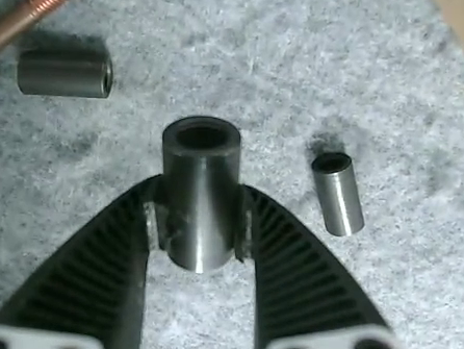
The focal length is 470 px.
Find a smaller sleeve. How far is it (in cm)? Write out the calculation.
Pixel: (337, 192)
Edge pixels: (329, 153), (346, 235)
Size in pixels = √((346 − 329)² + (235 − 153)²) = 84 px
Real size ≈ 3.7 cm
Depth = focal length × real size ÷ size in pixels = 470 × 3.7 ÷ 84 = 20.7 cm
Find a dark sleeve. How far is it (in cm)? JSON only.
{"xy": [200, 170], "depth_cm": 10.7}
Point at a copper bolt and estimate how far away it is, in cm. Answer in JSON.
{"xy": [16, 24], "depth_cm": 18.4}
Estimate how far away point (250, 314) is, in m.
0.241
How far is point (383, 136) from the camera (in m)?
0.208
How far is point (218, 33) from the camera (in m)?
0.193
